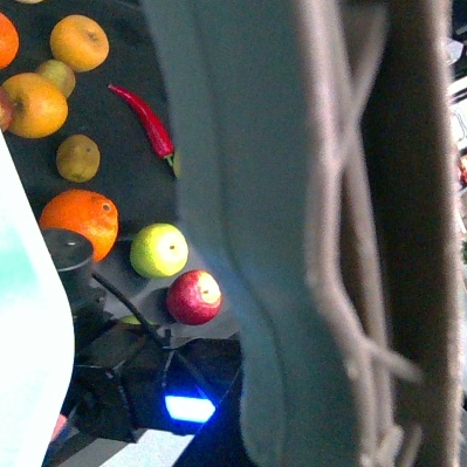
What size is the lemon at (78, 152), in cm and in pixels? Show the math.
Physical size: about 6.2 cm
Opposite edges: (78, 135), (78, 182)
Size in the image = 182 - 135 = 47 px
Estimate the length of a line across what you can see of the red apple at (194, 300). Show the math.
Physical size: about 7.7 cm
Opposite edges: (194, 270), (194, 324)
Size in the image = 324 - 270 = 54 px
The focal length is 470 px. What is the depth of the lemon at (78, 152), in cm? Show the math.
Distance = focal length * physical size / size in the image = 470 * 6.2 / 47 = 62.0 cm
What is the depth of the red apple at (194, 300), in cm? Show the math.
Distance = focal length * physical size / size in the image = 470 * 7.7 / 54 = 67.0 cm
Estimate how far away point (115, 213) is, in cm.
57.6
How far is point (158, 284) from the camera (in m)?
0.689
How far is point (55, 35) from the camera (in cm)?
66.0
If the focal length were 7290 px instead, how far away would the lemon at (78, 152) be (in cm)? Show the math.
Distance = focal length * physical size / size in the image = 7290 * 6.2 / 47 = 961.7 cm
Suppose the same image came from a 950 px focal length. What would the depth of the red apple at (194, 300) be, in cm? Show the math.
Distance = focal length * physical size / size in the image = 950 * 7.7 / 54 = 135.5 cm
